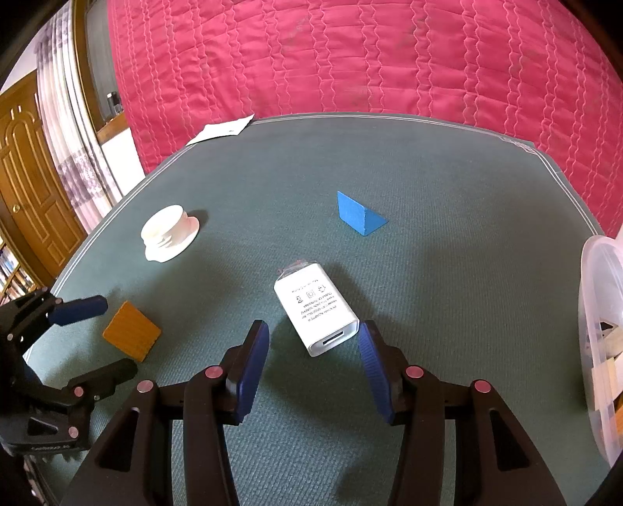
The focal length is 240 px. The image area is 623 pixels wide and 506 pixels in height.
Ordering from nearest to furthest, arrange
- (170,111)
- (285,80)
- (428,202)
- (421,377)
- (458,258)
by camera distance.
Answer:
(421,377), (458,258), (428,202), (285,80), (170,111)

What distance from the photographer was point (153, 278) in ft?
0.585

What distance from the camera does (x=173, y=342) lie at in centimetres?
13.5

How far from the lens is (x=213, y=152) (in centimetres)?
36.2

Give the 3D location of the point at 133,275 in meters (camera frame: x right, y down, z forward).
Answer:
(-0.172, 0.012, 0.186)

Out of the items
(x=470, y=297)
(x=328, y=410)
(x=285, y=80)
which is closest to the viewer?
(x=328, y=410)

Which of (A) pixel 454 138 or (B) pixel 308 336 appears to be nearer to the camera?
(B) pixel 308 336

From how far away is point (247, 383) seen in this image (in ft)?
0.255

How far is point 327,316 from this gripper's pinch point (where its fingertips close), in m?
0.021

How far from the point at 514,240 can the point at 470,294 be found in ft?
0.282

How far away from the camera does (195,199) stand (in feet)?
0.846

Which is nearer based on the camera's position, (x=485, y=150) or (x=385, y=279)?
(x=385, y=279)

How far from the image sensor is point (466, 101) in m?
0.316

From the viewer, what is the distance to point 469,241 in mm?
159

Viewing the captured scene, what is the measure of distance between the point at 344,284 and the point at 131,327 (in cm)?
14.1

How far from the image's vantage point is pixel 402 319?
0.129 meters

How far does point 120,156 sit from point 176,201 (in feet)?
5.633

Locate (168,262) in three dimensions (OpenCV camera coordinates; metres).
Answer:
(-0.129, 0.000, 0.188)

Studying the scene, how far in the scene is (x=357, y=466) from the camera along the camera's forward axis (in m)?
0.080

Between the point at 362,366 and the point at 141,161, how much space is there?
3.275ft

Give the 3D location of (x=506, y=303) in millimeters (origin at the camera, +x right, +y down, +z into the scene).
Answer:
(130, 26, 120)

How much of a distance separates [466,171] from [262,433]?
0.312m

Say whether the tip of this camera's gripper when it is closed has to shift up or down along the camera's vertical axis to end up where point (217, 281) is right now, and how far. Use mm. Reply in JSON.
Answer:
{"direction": "up", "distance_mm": 23}

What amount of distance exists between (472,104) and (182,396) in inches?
22.37

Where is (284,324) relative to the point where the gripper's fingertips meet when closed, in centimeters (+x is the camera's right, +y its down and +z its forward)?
(-1.7, 0.0, 0.8)

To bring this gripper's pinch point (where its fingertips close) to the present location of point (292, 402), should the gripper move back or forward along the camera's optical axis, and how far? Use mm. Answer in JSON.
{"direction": "back", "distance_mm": 23}

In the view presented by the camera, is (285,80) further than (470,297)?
Yes
